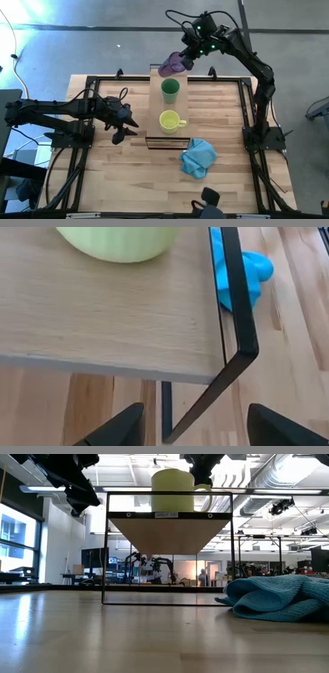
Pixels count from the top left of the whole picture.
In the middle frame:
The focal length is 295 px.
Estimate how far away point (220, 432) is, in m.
0.31
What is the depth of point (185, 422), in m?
0.23
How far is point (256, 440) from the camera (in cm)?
9.7
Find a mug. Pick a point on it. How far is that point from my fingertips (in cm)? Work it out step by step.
Where the fingertips would meet: at (202, 419), depth ≈ 11.0 cm
Mug: at (117, 228), depth ≈ 15.5 cm
Ahead = object depth - fingertip depth = 15.5 - 11.0 = 4.5 cm
Right of the fingertips ≈ -4.1 cm
Down from the fingertips ≈ -9.3 cm
Straight-line distance = √(ahead² + right² + down²) = √(4.5² + (-4.1)² + (-9.3)²) = 11.1 cm
